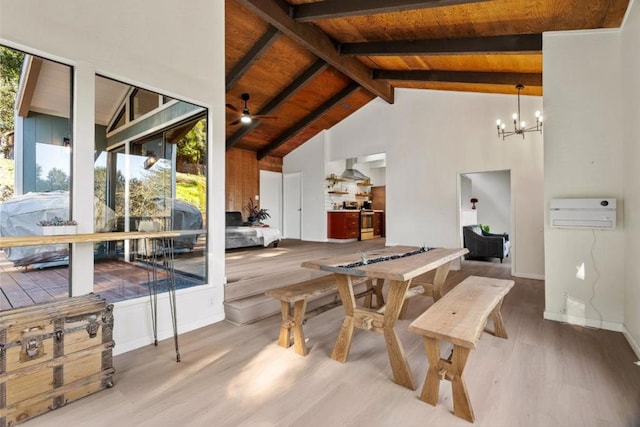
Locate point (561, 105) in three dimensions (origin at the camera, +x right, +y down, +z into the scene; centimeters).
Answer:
(247, -110, 304)

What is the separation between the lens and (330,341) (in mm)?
2580

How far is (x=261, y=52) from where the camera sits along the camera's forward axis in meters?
4.89

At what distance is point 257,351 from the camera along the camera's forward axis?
93.8 inches

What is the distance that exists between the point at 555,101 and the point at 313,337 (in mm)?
3388

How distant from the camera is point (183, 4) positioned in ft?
9.16

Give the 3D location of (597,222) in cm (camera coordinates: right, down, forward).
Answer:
(260, 8, 278)

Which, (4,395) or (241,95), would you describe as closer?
(4,395)

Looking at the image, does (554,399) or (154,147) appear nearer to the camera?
(554,399)

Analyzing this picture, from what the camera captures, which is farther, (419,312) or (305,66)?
(305,66)

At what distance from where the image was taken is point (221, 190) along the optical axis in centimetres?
317

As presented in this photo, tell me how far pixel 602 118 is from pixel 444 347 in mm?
2641

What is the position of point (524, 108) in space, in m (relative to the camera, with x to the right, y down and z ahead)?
(3.50, -1.80, 5.09)

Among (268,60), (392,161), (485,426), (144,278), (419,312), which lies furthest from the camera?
(392,161)

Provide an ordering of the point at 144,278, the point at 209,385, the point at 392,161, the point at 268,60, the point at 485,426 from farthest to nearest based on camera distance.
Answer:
the point at 392,161 > the point at 268,60 > the point at 144,278 > the point at 209,385 > the point at 485,426

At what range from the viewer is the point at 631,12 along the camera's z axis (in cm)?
245

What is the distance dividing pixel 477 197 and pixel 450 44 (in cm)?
609

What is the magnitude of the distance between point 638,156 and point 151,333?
4.21 m

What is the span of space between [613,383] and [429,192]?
469 centimetres

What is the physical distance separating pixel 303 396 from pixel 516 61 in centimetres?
490

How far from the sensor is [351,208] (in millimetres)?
9219

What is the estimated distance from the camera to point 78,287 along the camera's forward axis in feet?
7.14

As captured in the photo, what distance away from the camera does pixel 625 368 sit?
2.10m
